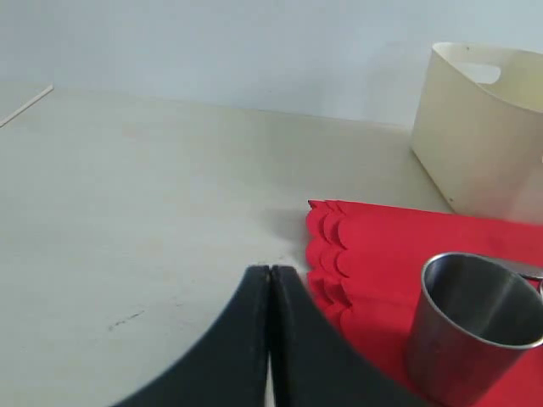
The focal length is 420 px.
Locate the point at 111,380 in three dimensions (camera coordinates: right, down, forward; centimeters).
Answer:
(-10.4, 12.9, 27.8)

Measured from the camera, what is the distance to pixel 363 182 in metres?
0.533

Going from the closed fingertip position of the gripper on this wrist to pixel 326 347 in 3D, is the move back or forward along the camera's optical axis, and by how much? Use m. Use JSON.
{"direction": "back", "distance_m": 0.044}

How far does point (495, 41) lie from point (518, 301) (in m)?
0.490

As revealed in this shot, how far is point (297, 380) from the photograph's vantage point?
2.56 inches

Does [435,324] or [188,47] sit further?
[188,47]

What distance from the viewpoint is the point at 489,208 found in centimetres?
44.9

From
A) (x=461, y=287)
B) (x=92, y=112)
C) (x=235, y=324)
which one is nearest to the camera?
(x=235, y=324)

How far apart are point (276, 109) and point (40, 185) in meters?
0.379

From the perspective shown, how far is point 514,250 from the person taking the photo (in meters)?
0.415

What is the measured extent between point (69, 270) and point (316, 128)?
42.3 cm

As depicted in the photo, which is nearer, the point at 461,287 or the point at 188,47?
the point at 461,287

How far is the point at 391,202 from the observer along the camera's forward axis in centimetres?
49.9

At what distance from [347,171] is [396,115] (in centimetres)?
20.4

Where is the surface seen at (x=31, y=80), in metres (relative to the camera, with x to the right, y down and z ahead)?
(-0.394, -0.173, 0.699)

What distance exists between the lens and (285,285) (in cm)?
10.2

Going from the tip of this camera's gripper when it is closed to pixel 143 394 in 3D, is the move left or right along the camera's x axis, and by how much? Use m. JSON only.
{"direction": "left", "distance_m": 0.019}

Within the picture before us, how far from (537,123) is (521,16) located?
0.307 meters

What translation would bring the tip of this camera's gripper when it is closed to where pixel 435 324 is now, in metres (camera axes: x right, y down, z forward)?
(0.097, 0.051, 0.132)

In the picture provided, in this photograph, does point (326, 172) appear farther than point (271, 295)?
Yes

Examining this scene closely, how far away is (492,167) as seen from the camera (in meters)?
0.431

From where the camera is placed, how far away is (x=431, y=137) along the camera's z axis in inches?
21.76

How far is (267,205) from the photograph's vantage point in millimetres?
465

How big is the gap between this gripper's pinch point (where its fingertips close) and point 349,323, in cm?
21.9

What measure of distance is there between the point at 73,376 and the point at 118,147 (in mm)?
322

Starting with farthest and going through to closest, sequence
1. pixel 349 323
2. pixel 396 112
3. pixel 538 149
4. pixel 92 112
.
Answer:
pixel 396 112
pixel 92 112
pixel 538 149
pixel 349 323

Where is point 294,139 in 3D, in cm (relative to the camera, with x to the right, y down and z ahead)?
(3.7, -6.7, 62.1)
